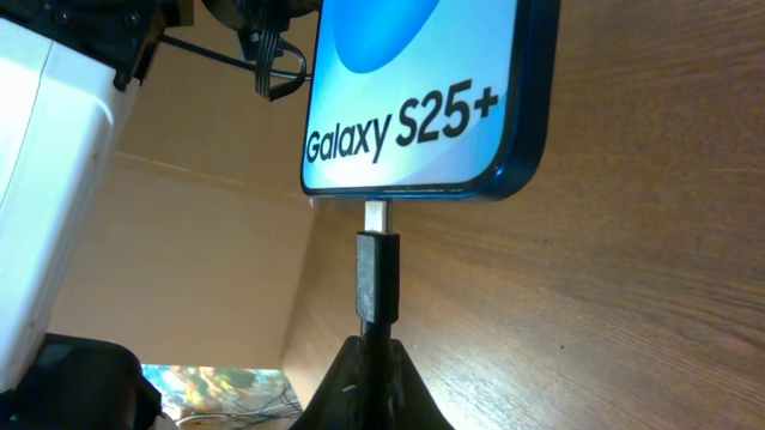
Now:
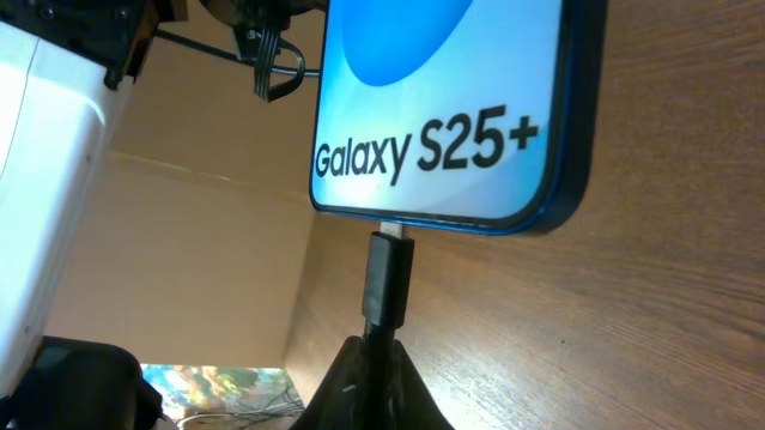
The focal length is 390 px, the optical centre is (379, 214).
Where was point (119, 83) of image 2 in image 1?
[127, 85]
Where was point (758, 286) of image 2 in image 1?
[757, 294]
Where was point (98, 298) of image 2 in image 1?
[96, 298]
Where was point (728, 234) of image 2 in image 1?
[728, 242]
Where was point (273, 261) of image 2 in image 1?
[272, 263]
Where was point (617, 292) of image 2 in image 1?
[616, 298]
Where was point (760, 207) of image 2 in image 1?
[760, 216]
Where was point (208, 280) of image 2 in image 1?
[207, 281]
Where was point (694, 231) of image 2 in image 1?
[694, 239]
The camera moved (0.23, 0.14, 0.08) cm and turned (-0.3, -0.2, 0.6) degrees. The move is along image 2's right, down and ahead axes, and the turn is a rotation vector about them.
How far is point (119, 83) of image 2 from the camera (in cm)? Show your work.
Match in image 1: (127, 85)
Lens distortion: small
Corrected for the turn = (127, 85) rotated by (0.3, 0.2, -0.6) degrees = (127, 86)
Shift in x = 127 - 119 = 8 px, too small to triangulate
Depth: about 16.7 cm
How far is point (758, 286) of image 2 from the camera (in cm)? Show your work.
Match in image 1: (757, 294)
Lens distortion: small
Corrected for the turn = (757, 294) rotated by (0.3, 0.2, -0.6) degrees = (760, 288)
Shift in x = 760 - 758 = 2 px, too small to triangulate
Depth: about 21.7 cm
